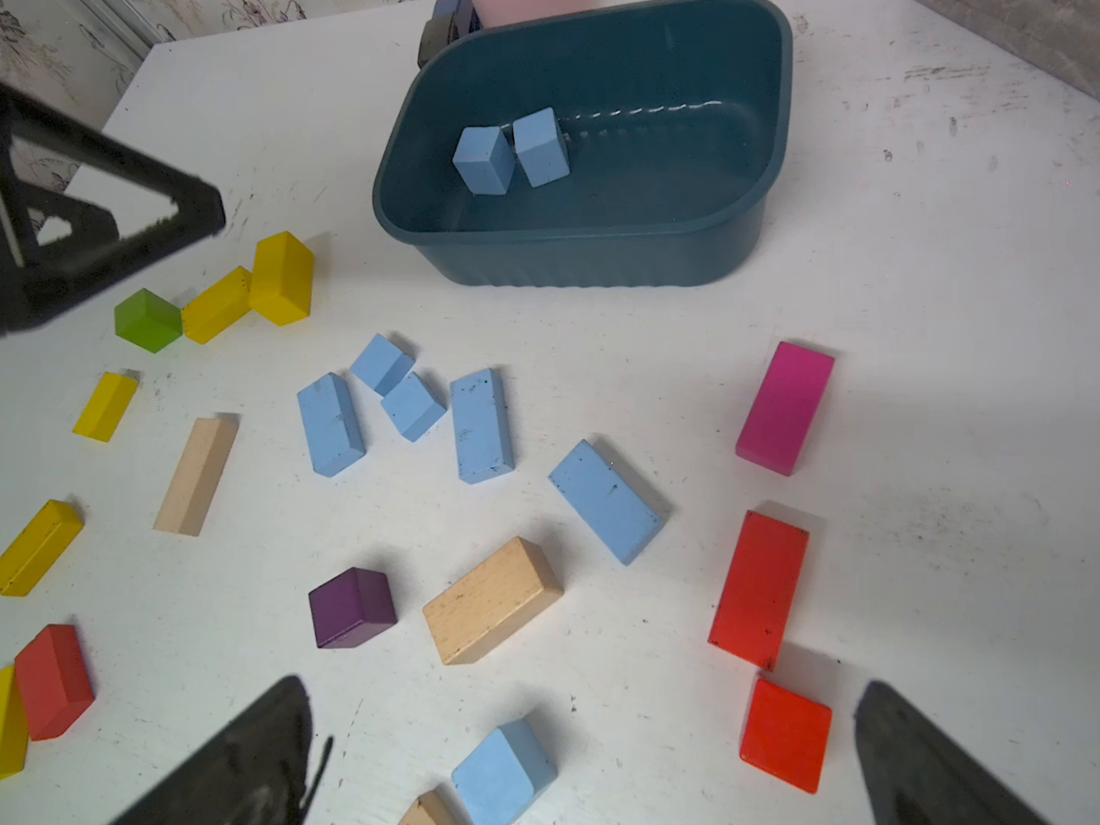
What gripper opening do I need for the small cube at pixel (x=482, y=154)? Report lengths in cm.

About 4 centimeters.

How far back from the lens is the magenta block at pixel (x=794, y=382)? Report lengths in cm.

It's roughly 27 centimeters from the lens.

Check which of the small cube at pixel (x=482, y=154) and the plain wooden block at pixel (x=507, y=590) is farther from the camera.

The small cube is the more distant one.

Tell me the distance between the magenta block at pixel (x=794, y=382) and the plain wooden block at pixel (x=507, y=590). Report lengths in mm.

Estimated: 173 millimeters.

